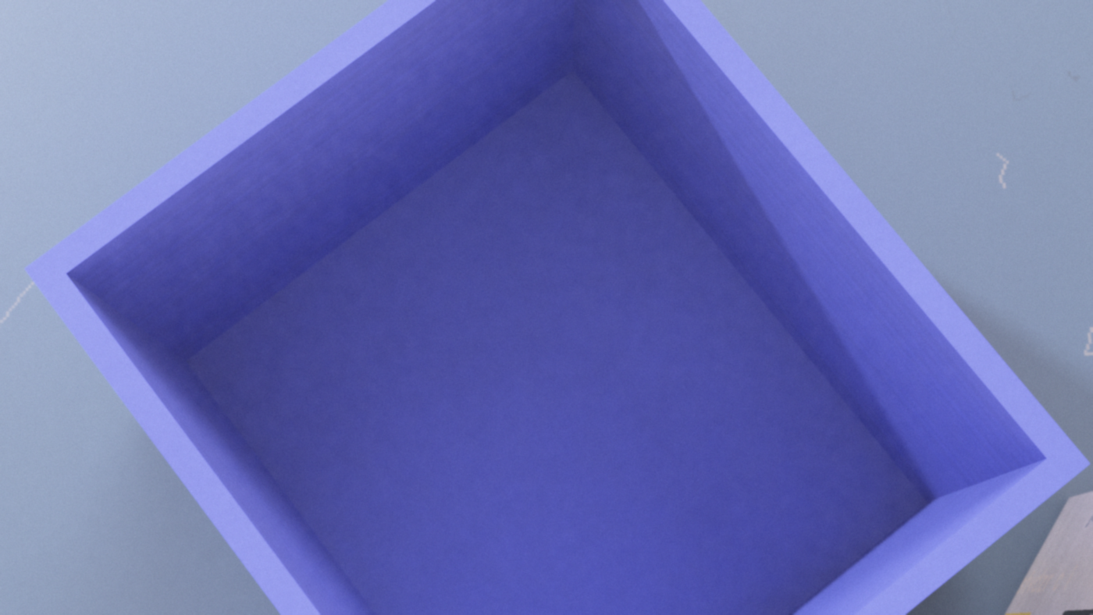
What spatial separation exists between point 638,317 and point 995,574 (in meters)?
0.081

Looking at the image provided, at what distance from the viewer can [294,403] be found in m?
0.327

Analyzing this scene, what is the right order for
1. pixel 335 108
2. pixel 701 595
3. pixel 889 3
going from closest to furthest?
pixel 335 108, pixel 701 595, pixel 889 3

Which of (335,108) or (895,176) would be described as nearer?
(335,108)

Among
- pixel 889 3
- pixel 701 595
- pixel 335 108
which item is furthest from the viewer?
pixel 889 3

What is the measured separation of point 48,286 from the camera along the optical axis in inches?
9.78

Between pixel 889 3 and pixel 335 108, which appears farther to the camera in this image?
pixel 889 3

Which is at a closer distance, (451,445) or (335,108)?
(335,108)

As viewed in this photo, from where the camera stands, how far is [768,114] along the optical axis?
0.252 meters

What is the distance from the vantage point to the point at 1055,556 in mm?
309

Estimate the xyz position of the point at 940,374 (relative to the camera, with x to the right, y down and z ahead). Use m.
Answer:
(0.058, 0.010, 0.260)

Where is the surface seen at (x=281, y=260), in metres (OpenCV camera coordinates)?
(-0.048, -0.008, 0.315)

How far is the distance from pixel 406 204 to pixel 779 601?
4.00 inches

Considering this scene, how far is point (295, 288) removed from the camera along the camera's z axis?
331 mm

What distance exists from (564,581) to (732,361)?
5.1 centimetres

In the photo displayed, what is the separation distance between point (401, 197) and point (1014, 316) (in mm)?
118

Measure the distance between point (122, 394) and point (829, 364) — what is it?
0.430 feet

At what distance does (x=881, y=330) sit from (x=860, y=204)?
0.030m

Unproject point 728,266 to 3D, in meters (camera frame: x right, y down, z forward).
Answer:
(0.034, -0.008, 0.331)

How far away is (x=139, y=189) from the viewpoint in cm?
25.1

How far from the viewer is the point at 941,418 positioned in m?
0.276

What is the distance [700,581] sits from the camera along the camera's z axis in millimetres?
320

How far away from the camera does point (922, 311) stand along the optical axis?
247mm
